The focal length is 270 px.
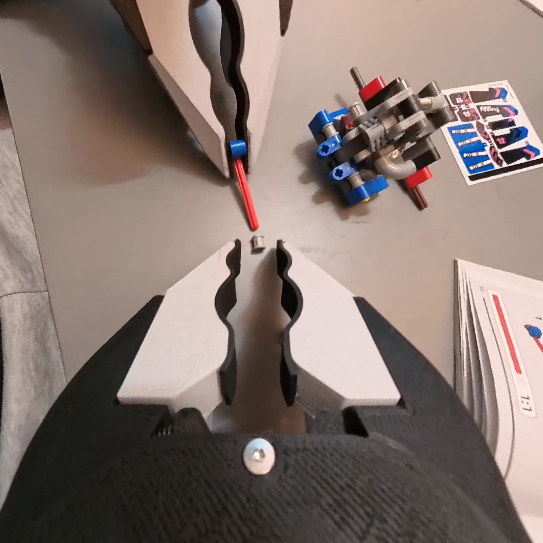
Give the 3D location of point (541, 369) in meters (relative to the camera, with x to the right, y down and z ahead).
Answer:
(0.149, 0.054, 0.160)

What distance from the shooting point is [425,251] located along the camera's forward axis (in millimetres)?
182

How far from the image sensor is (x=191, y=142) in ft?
0.534

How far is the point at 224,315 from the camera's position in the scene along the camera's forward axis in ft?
0.334

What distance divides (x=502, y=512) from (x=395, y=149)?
152 mm

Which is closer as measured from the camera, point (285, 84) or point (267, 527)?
point (267, 527)

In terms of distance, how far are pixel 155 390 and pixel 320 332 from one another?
4.6cm

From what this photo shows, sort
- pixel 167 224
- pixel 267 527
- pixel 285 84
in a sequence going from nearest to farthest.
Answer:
1. pixel 267 527
2. pixel 167 224
3. pixel 285 84

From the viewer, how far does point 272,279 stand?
0.156m

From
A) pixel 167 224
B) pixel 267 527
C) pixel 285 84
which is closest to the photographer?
pixel 267 527

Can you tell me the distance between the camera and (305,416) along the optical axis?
14.3cm

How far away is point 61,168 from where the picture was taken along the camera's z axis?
143mm

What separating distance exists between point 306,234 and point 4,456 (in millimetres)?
207

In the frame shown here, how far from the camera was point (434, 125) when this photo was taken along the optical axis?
0.529ft

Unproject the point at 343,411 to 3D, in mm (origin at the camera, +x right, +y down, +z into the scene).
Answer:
(16, 32, 64)

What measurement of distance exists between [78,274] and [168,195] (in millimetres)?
63

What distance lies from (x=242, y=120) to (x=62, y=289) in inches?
4.92

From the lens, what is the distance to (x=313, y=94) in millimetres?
189

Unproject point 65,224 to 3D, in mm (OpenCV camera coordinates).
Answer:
(-109, -25, 138)

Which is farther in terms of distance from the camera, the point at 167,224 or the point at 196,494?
the point at 167,224

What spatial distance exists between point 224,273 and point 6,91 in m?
0.172

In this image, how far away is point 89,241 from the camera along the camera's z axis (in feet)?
0.455
